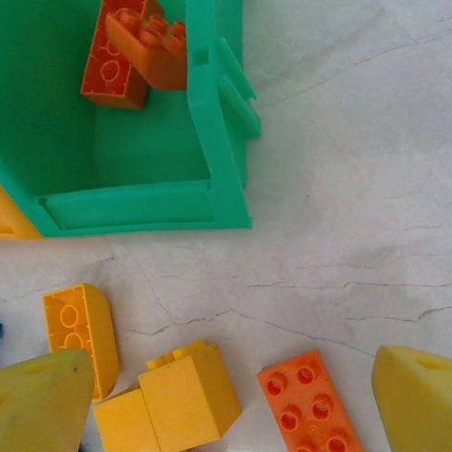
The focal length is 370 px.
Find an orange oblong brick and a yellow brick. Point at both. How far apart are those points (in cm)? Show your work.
Orange oblong brick: at (312, 418), depth ≈ 17.1 cm
Yellow brick: at (190, 399), depth ≈ 16.9 cm
Offset across the image ≈ 5.7 cm
Depth offset = 17.1 − 16.9 = 0.2 cm
Total distance = √(offset across the image² + depth offset²) = √(5.7² + 0.2²) = 5.7 cm
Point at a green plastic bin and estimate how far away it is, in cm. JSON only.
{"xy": [86, 169], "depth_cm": 22.4}
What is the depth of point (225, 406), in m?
0.18
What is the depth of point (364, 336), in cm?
17.4
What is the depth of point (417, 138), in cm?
17.5
